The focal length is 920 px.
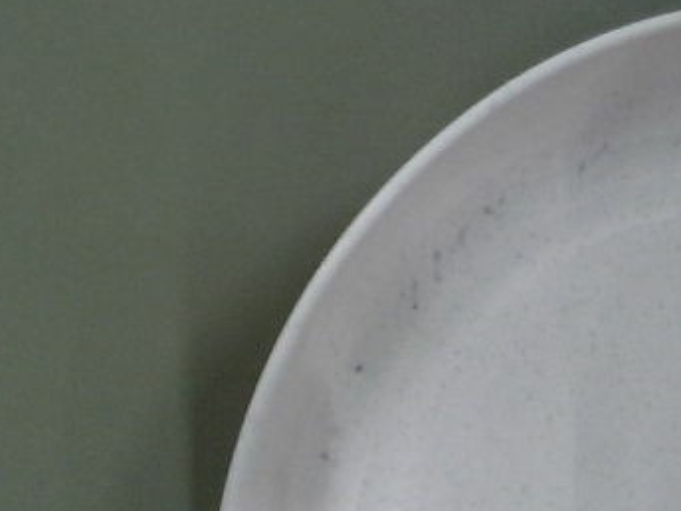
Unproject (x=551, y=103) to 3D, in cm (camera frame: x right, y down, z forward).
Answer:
(3.9, -2.8, 17.5)

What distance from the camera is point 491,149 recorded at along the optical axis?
6.88 inches

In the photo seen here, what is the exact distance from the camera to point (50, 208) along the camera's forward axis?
0.594ft

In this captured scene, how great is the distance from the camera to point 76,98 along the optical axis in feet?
0.595

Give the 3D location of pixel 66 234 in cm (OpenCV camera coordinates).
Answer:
(-5.5, -0.4, 18.2)

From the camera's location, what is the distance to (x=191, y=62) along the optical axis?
0.613ft

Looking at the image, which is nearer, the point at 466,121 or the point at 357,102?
the point at 466,121

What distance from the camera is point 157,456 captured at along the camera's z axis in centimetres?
18.7

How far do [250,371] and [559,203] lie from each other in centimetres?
7.1

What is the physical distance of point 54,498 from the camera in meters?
0.183

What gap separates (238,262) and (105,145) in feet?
0.119

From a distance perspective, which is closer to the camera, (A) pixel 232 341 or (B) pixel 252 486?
(B) pixel 252 486

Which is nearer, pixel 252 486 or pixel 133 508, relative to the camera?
pixel 252 486

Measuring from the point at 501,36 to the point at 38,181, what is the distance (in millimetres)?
104

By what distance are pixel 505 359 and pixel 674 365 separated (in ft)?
0.120

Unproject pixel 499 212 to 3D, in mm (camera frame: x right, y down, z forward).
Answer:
(31, -8, 183)

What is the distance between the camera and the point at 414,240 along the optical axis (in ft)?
0.572

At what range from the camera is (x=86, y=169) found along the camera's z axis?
7.18 inches

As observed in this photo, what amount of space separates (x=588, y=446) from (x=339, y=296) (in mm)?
65

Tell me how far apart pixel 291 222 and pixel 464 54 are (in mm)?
53

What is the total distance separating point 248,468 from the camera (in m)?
0.163
